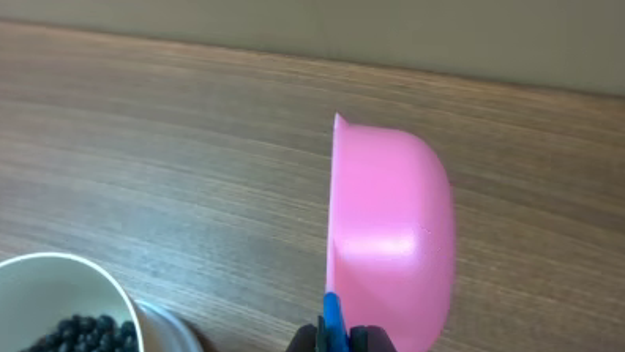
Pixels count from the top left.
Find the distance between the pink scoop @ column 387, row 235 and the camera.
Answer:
That's 12.3 cm.
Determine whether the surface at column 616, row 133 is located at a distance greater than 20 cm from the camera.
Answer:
yes
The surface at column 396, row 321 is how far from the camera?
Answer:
Close to 12.3 cm.
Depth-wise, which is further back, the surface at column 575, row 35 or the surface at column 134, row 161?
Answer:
My answer is the surface at column 134, row 161.
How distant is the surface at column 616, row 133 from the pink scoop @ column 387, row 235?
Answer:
Roughly 31.5 cm.
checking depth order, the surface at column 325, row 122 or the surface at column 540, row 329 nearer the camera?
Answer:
It looks like the surface at column 540, row 329 is nearer.
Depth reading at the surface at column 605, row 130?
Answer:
36.3 cm or so.
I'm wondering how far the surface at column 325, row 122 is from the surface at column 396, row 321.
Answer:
I get 32.0 cm.
